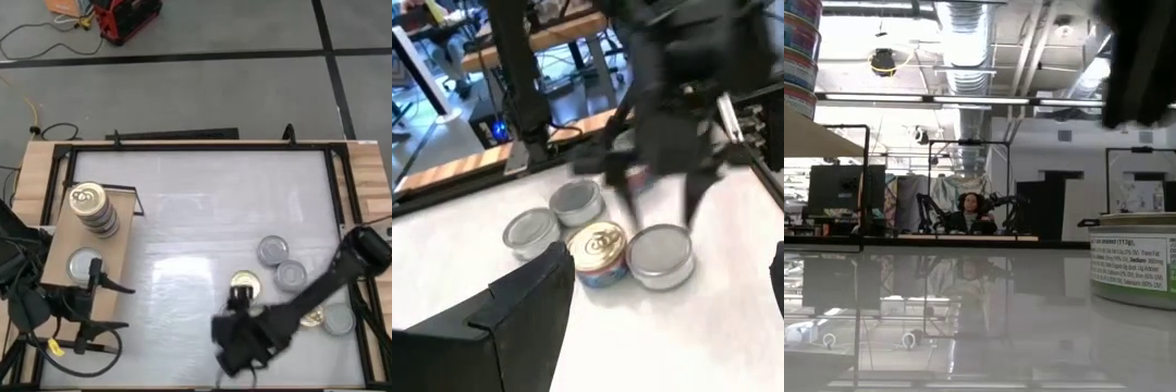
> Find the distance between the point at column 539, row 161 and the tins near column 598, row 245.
Around 0.334 metres.
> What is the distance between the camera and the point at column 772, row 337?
Around 0.337 metres.
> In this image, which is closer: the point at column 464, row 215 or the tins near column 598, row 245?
The tins near column 598, row 245.
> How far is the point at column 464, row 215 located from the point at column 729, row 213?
Around 0.509 metres.
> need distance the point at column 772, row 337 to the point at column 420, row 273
Around 0.556 metres.
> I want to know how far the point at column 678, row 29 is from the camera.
Around 0.276 metres.
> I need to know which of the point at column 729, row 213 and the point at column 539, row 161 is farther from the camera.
The point at column 539, row 161.
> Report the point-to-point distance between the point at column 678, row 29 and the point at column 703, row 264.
Around 0.287 metres.
